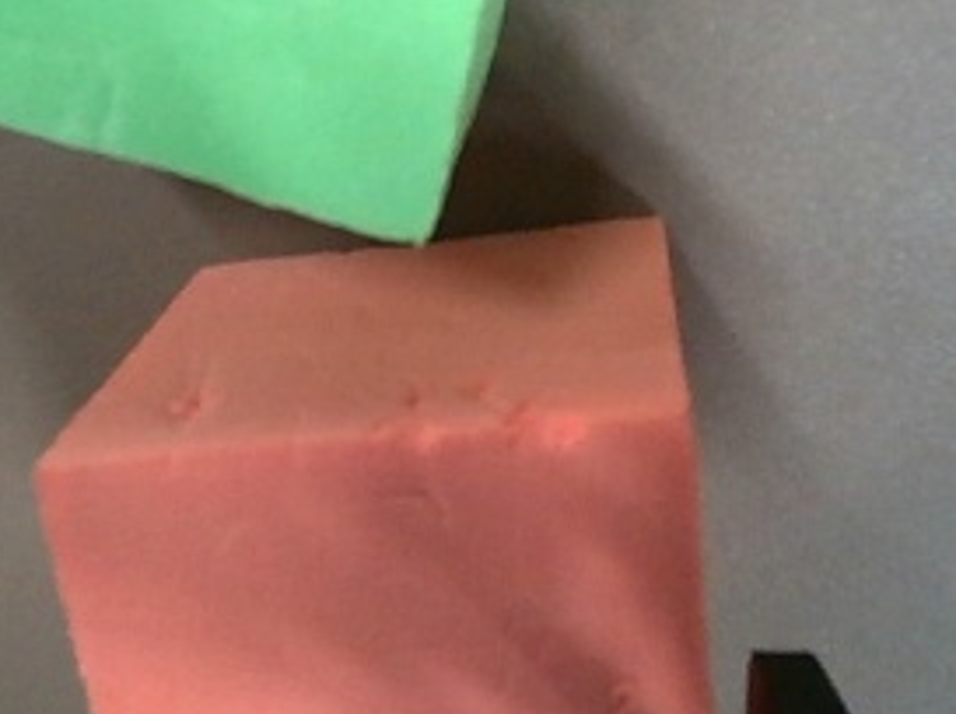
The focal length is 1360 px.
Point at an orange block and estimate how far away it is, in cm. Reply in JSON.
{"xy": [372, 505], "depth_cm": 12.3}
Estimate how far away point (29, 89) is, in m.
0.115
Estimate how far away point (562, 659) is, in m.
0.126
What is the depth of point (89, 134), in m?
0.116
